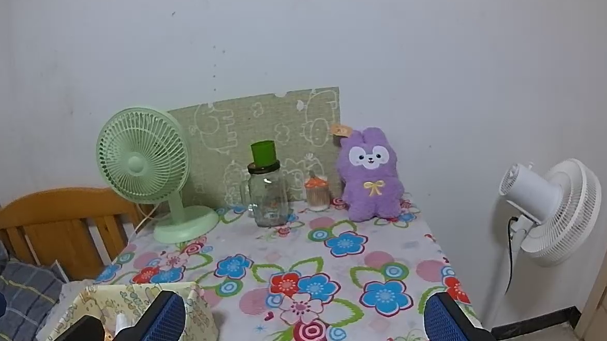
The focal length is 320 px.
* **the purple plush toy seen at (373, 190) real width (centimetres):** 12
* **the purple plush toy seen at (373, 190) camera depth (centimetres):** 67
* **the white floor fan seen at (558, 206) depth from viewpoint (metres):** 0.59
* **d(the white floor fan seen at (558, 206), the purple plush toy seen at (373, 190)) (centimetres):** 47
